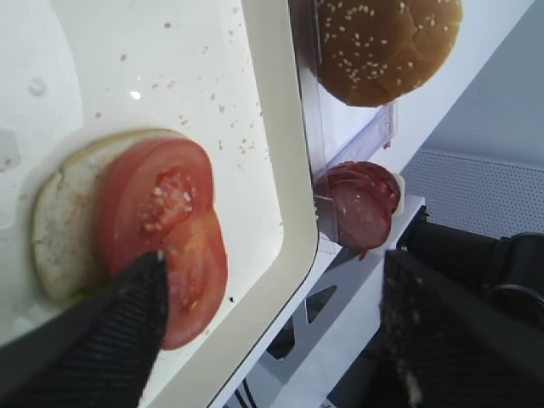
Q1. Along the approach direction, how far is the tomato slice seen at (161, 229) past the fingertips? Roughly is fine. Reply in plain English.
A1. Along the tool axis, the tomato slice seen at (161, 229) sits beyond the tool tip by 0.05 meters.

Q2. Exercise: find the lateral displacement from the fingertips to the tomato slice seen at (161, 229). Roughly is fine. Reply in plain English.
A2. To line the gripper up with the tomato slice seen at (161, 229), it needs to move 0.05 meters to the left.

